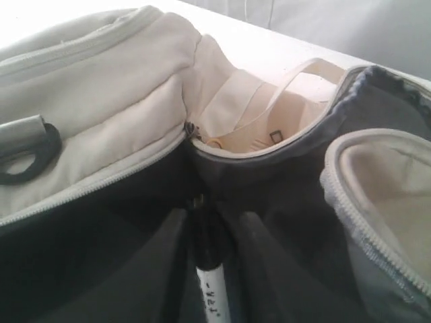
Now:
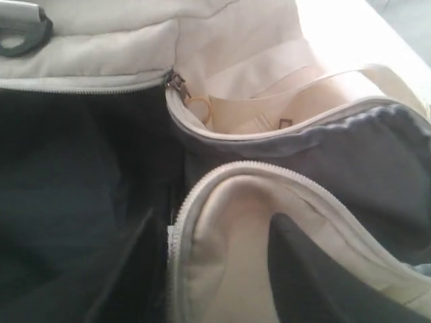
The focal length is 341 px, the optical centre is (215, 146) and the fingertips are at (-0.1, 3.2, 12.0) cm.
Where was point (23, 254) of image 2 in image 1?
out of view
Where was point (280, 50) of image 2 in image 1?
[231, 83]
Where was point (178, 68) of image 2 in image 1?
[189, 119]
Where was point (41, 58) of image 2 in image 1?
[66, 165]
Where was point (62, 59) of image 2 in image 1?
[90, 154]
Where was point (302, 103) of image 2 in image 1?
[278, 115]
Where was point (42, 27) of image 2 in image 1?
[51, 136]
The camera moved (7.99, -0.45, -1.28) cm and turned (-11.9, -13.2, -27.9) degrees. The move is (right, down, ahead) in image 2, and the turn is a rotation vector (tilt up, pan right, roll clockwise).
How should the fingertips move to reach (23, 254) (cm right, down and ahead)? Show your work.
Match in image 1: out of view, so can't triangulate
Depth by eye ≈ 24.7 cm
Right of the camera ≈ -13.7 cm
Down from the camera ≈ 7.7 cm
From the fingertips = (right, down, depth) − fingertips = (-13.7, 7.7, 24.7) − (-0.1, 3.2, 12.0) = (-13.6, 4.5, 12.7) cm
Between the fingers? no
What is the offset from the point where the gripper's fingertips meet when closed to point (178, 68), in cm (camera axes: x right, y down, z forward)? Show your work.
Match in image 1: (189, 119)
Lens distortion: small
With the camera's turn undone = (189, 119) rotated by (11.9, 13.2, 27.9) degrees = (300, 57)
Parallax in x = 300 − 178 = 122 px
Pixels from centre = 300 − 215 = 85 px
Depth = (focal length × move right − pixels from centre × move ahead) / parallax = (341 × 7.99 − 85 × (-1.28)) / 122 = (2724.59 − (-108.8)) / 122 = 2833.39 / 122 = 23.2 cm
Right of the camera = (x − centre x) × depth / focal length = (178 − 215) × 23.2 / 341 = -2.5 cm
Down from the camera = (y − centre y) × depth / focal length = (68 − 146) × 23.2 / 341 = -5.3 cm
From the fingertips = (right, down, depth) − fingertips = (-2.5, -5.3, 23.2) − (-0.1, 3.2, 12.0) = (-2.4, -8.5, 11.2) cm
Between the fingers? no
